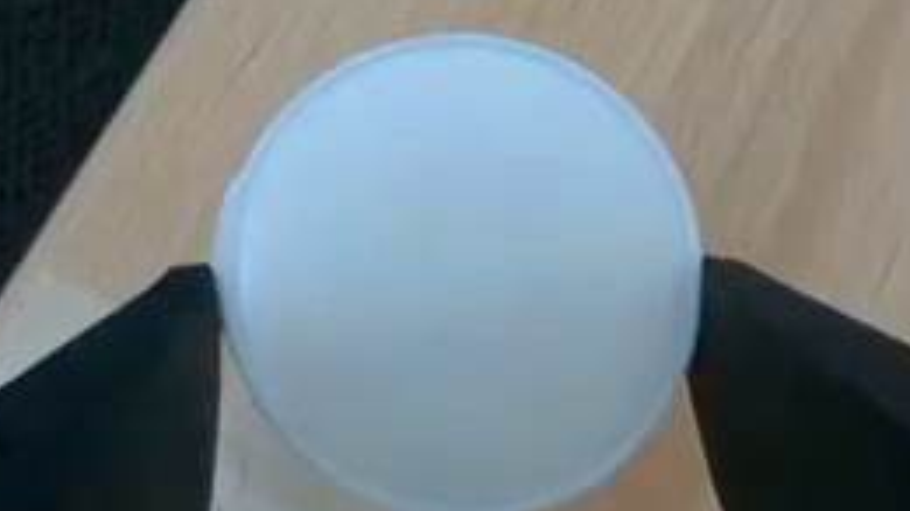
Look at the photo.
- Determine whether the white cap is narrower than 0.1 m.
= Yes.
